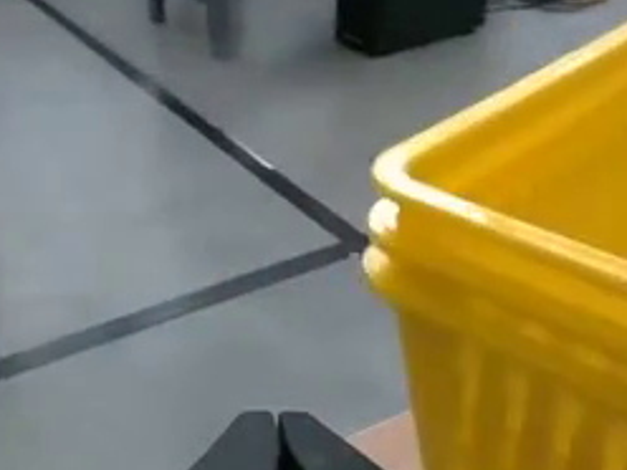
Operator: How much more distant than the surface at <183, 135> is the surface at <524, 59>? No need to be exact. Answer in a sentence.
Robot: The distance from the camera to the surface at <524, 59> exceeds that to the surface at <183, 135> by 56 cm.
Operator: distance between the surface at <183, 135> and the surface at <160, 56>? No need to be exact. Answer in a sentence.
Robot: The surface at <183, 135> and the surface at <160, 56> sit about 77 cm from each other.
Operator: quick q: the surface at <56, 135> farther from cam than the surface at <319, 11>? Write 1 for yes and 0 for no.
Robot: 0
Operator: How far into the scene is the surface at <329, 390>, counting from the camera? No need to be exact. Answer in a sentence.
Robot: The photo places the surface at <329, 390> at a depth of 169 cm.
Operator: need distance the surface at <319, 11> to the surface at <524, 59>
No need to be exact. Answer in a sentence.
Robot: A straight line from the surface at <319, 11> to the surface at <524, 59> would be 102 cm long.
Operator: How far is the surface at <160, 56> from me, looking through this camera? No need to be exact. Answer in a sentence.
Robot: The surface at <160, 56> appears at a camera distance of 341 cm.
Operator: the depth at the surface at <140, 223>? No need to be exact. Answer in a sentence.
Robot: The camera sees the surface at <140, 223> at a depth of 228 cm.
